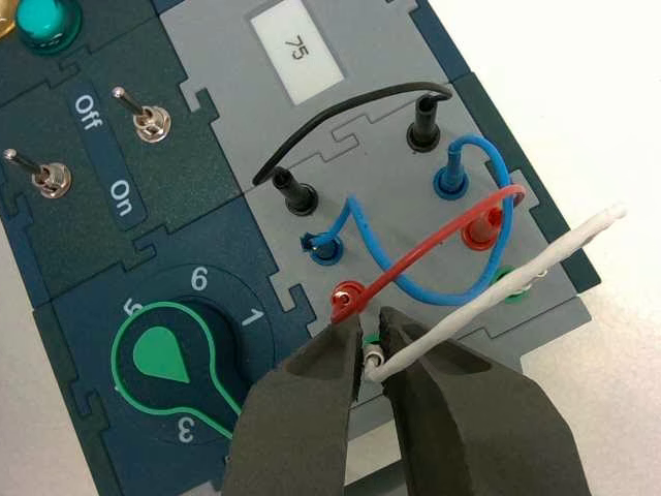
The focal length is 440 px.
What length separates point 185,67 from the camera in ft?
0.672

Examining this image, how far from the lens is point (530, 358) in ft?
0.806

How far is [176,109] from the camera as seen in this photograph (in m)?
0.202

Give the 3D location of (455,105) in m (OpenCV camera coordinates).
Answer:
(0.052, -0.059, 0.182)

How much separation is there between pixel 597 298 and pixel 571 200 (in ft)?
0.188

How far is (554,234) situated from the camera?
169 mm

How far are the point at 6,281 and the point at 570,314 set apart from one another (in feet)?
1.135

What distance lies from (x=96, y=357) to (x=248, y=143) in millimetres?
114

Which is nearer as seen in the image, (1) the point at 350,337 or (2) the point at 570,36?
(1) the point at 350,337

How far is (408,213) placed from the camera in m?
0.179

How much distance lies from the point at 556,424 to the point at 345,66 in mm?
166

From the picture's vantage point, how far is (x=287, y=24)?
0.200 m

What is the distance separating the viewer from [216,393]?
0.530 ft

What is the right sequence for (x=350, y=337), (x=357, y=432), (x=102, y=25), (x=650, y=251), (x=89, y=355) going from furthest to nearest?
(x=650, y=251) > (x=102, y=25) > (x=89, y=355) > (x=357, y=432) > (x=350, y=337)

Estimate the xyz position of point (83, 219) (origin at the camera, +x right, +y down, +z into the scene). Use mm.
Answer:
(-113, -13, 202)

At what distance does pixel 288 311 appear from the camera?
0.596ft

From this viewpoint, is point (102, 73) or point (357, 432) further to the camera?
point (102, 73)
